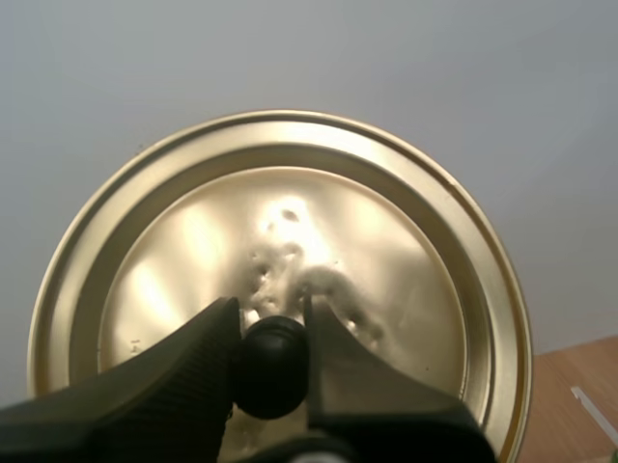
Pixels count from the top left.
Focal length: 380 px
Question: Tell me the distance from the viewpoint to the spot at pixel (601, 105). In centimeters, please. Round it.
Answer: 36 cm

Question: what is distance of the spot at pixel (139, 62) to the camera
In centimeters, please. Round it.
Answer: 29 cm

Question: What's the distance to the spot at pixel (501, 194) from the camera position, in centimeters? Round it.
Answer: 40 cm

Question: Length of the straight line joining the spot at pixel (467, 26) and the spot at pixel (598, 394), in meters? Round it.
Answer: 0.48 m

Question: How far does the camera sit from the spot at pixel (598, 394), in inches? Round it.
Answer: 19 in

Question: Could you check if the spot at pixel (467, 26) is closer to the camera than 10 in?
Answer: no

